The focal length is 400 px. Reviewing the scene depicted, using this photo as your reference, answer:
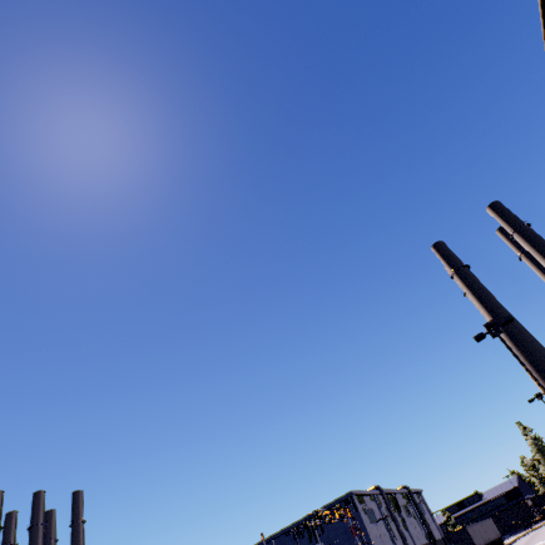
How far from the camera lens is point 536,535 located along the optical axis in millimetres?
52082

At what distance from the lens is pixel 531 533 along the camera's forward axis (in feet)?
217

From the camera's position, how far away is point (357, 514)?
76.0 meters

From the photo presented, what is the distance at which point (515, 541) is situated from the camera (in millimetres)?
62073

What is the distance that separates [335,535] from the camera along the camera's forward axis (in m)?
77.4

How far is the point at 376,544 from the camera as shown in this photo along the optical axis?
74759 millimetres

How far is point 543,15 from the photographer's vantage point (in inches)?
593

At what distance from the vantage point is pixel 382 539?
7763 centimetres

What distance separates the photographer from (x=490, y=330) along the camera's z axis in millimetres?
23943
